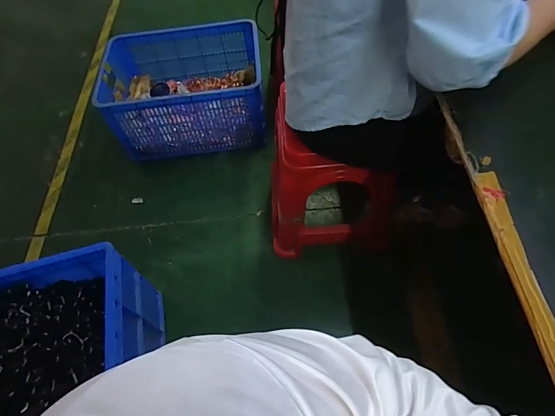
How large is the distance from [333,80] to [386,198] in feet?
1.548

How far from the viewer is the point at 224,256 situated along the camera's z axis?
114.5 cm

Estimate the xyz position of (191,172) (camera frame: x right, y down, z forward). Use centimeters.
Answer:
(-34.0, -13.9, 138.7)

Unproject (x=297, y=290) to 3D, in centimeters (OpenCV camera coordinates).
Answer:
(6.3, 26.5, 112.9)

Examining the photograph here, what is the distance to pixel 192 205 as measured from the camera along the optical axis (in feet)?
4.282

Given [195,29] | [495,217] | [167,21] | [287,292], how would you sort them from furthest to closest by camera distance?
[167,21]
[195,29]
[287,292]
[495,217]

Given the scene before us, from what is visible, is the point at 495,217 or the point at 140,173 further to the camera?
the point at 140,173

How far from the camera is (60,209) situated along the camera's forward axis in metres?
1.344

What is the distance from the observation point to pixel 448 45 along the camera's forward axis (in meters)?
0.434

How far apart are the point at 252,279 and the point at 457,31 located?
865 mm

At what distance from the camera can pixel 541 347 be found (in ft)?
1.215

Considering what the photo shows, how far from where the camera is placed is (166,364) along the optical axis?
0.560 ft

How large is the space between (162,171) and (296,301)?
29.03 inches

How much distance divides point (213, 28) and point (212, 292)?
3.426 feet

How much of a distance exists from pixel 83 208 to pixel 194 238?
479mm

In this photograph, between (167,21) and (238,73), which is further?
(167,21)

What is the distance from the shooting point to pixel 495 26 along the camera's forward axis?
1.414 ft

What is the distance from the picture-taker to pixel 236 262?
3.710 ft

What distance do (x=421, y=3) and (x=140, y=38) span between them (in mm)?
1298

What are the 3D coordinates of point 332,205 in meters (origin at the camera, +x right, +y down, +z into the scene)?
(0.200, -0.008, 1.292)

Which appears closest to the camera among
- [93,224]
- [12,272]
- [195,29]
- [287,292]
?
[12,272]

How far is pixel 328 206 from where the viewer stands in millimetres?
1292

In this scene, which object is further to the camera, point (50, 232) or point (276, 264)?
point (50, 232)
